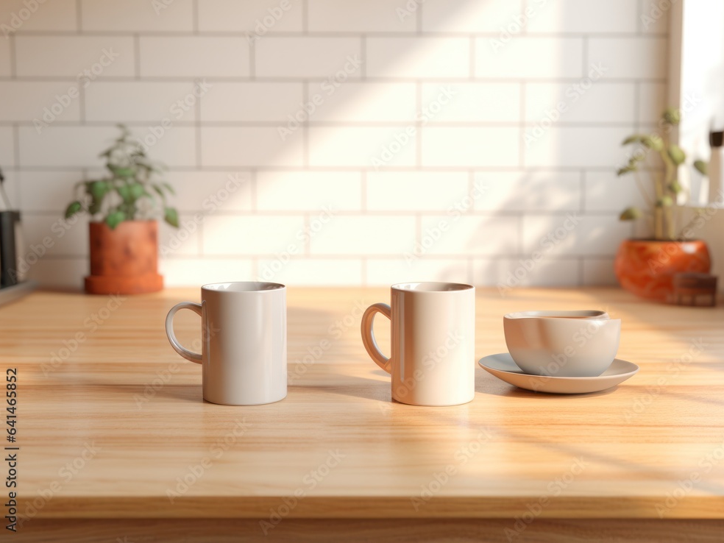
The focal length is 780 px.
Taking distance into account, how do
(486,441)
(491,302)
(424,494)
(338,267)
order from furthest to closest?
(338,267) → (491,302) → (486,441) → (424,494)

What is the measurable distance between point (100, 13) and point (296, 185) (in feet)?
2.06

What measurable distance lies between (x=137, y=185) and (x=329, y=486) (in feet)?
4.41

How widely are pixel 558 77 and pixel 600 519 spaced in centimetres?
156

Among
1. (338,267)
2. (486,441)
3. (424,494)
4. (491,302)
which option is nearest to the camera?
(424,494)

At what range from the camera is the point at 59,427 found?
69 centimetres

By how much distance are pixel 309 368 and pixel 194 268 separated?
107 centimetres

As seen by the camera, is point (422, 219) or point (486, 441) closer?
point (486, 441)

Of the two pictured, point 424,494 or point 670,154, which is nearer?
point 424,494

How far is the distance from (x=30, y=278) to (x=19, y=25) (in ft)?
2.04

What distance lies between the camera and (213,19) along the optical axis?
1.89 m

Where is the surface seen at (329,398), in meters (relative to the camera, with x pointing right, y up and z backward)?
(-0.03, -0.13, -0.80)

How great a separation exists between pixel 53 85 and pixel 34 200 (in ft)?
0.94

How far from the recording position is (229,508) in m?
0.53

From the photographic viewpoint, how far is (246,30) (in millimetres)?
1894

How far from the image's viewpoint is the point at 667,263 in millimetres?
1640

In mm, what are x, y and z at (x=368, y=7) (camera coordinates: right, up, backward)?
(15, 644, -1895)

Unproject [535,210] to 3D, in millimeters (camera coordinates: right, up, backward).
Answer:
(439, 156, -1966)

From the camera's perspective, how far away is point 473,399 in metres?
0.79

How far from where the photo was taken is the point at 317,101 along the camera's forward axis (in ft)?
6.28

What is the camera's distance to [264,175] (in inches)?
76.1

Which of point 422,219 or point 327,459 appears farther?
point 422,219

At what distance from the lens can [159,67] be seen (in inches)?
74.9
